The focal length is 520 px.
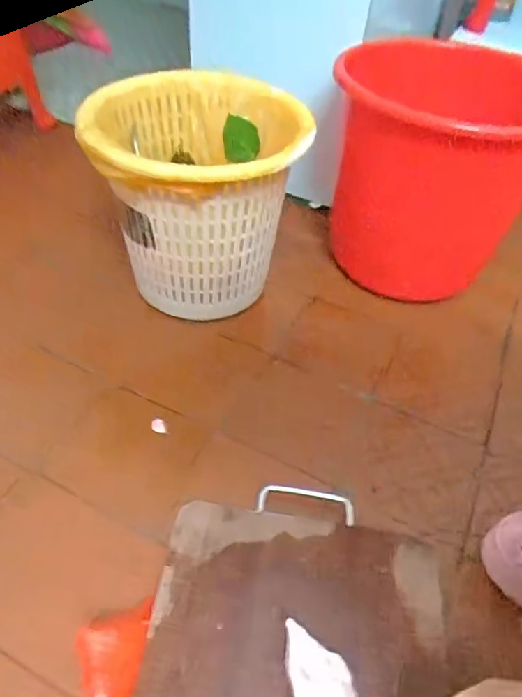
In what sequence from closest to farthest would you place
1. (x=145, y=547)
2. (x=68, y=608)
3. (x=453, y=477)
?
(x=68, y=608) → (x=145, y=547) → (x=453, y=477)

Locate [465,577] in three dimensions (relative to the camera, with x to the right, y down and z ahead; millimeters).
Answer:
(212, 236, 534)

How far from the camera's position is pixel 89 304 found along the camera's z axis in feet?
2.489

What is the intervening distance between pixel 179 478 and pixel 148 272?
0.951 feet

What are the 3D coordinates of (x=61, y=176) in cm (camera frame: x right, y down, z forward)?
(-48.8, -42.2, 126.5)

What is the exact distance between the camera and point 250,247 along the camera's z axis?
0.685 m

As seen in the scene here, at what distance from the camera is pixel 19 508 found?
54.5 centimetres

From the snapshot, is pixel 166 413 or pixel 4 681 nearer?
pixel 4 681

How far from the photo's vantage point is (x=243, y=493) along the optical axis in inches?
22.49

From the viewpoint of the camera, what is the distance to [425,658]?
44.8 centimetres

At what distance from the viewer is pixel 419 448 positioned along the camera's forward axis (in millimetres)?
628

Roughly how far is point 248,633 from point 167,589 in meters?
0.082

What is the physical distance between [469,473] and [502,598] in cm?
13.9

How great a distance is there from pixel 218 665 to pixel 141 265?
1.600 ft

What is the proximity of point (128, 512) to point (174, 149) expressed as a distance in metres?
0.553

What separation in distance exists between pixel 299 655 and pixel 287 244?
67.4cm

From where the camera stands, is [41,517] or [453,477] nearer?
[41,517]

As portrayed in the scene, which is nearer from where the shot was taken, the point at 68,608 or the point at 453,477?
the point at 68,608

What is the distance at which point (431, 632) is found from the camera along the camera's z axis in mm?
460

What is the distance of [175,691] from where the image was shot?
413mm

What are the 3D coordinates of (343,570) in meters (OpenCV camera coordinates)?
(0.079, 0.212, 0.492)

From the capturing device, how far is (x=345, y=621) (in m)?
0.463

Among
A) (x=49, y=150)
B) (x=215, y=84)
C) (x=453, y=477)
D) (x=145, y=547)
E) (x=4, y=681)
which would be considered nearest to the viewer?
(x=4, y=681)
